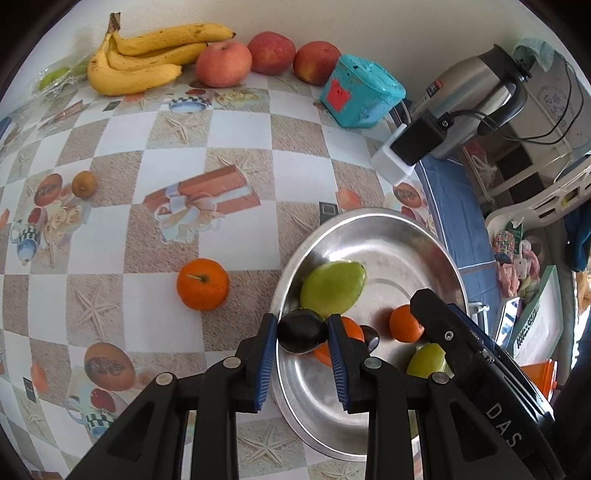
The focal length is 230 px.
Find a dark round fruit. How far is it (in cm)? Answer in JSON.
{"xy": [302, 331], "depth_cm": 11.7}
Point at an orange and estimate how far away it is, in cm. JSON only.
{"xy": [202, 282], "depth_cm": 13.5}
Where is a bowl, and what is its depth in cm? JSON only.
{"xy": [403, 259], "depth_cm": 22.9}
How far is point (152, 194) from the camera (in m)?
0.162
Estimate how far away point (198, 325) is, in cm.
15.3
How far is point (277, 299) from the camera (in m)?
0.145
